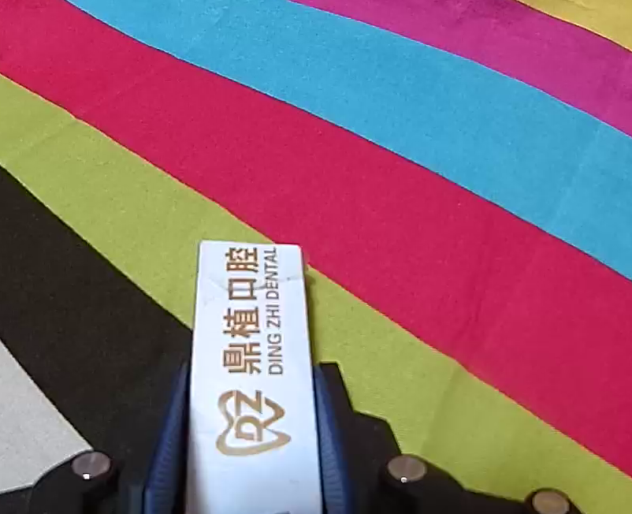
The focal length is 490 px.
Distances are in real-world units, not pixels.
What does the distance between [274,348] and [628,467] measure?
0.105 metres

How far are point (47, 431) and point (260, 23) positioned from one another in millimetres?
192

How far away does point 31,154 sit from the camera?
0.155 m

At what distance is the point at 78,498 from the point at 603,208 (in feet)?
0.561

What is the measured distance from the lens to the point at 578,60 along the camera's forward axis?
0.163 m

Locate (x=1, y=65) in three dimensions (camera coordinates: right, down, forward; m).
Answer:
(-0.157, -0.099, 0.195)

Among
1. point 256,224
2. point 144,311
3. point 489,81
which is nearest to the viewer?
point 144,311

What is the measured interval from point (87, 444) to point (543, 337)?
0.124 m

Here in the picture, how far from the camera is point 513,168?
16.0 centimetres

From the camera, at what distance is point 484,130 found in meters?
0.169

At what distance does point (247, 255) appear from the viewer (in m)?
0.133

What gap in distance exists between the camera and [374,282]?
5.37 inches

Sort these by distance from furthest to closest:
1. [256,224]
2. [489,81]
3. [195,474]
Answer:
[489,81], [256,224], [195,474]

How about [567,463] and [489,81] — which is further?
[489,81]

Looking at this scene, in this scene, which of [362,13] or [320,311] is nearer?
[320,311]

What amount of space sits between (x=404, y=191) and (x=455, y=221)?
2.0cm

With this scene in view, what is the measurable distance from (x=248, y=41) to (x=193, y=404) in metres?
0.164

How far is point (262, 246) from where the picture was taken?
0.135m

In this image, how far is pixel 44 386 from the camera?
0.340ft

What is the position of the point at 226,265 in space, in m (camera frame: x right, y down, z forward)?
(-0.024, 0.002, 0.130)

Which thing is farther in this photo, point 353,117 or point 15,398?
point 353,117

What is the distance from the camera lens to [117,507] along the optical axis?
6.6cm

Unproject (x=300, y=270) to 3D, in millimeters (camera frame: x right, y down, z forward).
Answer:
(-4, 4, 132)
